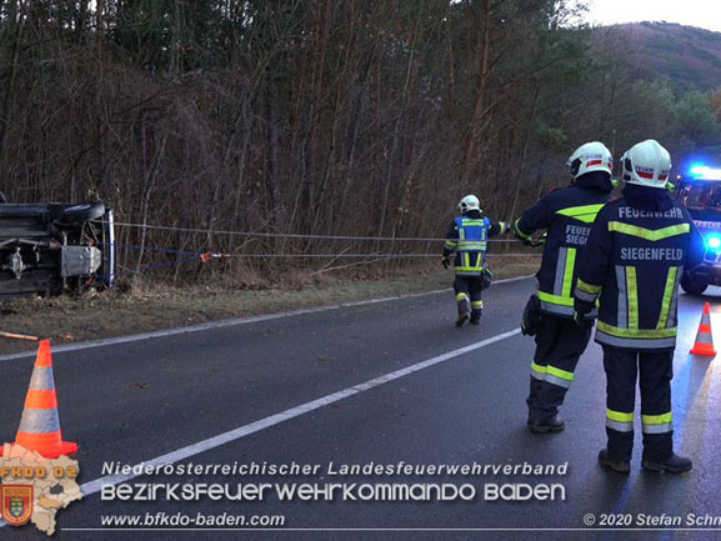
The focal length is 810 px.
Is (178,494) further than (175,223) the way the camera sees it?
No

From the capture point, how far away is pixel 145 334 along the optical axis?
9.50 m

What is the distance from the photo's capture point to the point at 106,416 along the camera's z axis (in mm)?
5970

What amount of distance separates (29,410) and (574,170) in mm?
4134

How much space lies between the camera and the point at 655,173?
499 cm

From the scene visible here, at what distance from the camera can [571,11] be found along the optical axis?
29.7 metres

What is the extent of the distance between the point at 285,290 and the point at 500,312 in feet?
13.5

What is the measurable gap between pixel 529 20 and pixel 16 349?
75.0ft

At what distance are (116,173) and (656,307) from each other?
10.7 m

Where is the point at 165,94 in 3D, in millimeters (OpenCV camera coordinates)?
(-3419, -3091, 14350)

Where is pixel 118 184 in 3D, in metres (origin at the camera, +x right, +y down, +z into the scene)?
(-4.04, -1.44, 13.67)

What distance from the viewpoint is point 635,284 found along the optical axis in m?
5.05

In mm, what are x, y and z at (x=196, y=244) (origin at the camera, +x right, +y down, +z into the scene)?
(-2982, -478, 14896)

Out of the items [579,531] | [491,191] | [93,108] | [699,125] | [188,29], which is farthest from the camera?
[699,125]

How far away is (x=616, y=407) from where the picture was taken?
5.13 m

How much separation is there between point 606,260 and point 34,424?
11.8ft

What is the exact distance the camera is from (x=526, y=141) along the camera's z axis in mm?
31398

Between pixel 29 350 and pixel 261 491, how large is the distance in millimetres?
4512

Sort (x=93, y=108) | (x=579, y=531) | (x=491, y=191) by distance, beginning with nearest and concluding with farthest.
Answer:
1. (x=579, y=531)
2. (x=93, y=108)
3. (x=491, y=191)

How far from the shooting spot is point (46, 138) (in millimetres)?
13366

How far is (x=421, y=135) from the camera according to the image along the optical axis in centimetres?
2136

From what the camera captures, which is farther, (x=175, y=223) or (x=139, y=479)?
(x=175, y=223)

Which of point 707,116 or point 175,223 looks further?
point 707,116
